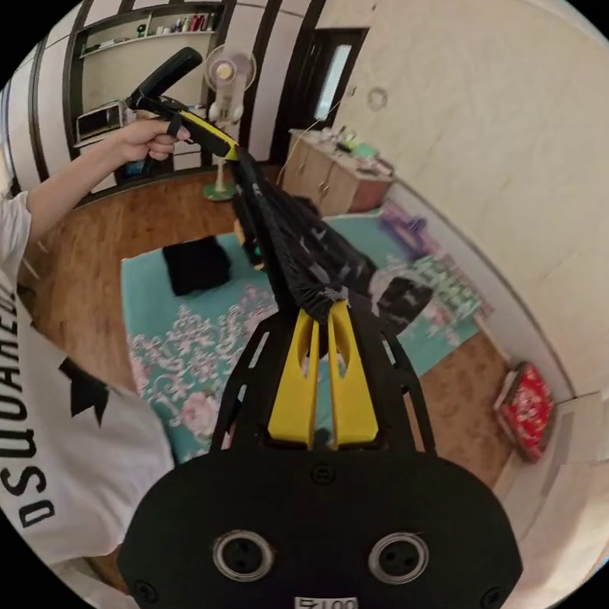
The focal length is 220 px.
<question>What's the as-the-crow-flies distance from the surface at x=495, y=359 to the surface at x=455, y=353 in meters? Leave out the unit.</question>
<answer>0.49</answer>
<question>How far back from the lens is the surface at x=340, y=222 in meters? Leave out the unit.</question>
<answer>1.63</answer>
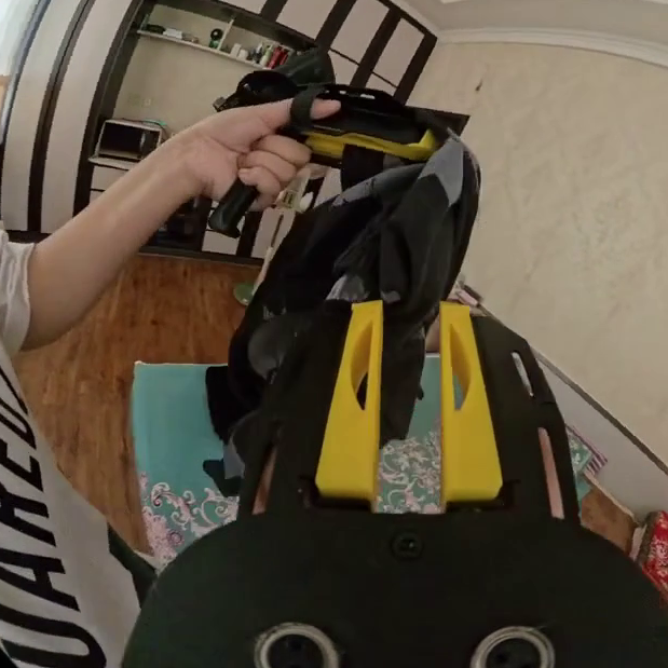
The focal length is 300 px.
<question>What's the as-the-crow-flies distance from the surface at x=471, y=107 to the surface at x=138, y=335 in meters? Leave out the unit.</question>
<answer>3.36</answer>
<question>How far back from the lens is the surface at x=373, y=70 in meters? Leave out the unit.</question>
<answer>2.44</answer>
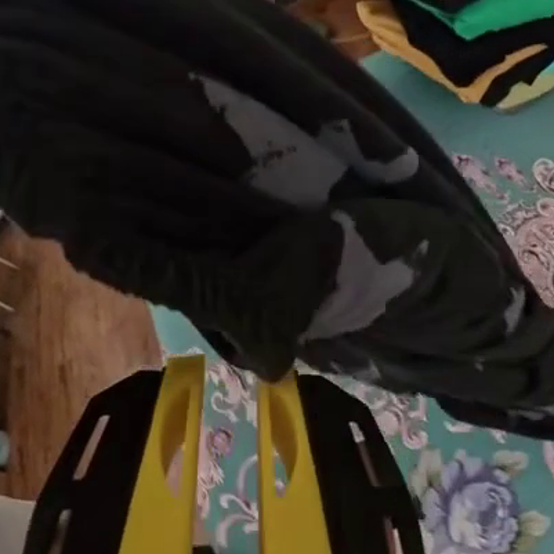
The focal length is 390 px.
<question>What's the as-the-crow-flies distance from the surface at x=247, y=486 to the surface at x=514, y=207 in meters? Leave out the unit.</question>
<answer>0.60</answer>
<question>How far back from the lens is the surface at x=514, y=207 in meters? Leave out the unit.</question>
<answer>0.58</answer>
